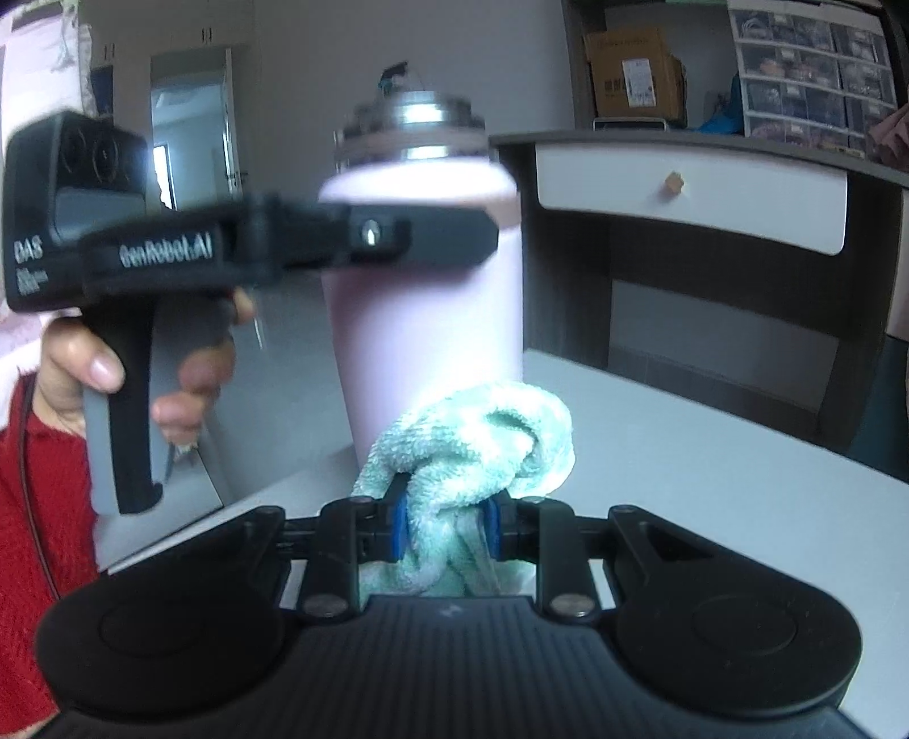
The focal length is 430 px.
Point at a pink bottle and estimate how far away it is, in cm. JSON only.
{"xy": [415, 335], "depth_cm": 14.2}
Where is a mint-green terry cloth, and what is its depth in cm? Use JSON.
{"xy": [487, 440], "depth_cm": 11.2}
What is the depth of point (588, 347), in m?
1.31
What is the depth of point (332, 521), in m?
0.08
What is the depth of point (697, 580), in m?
0.06
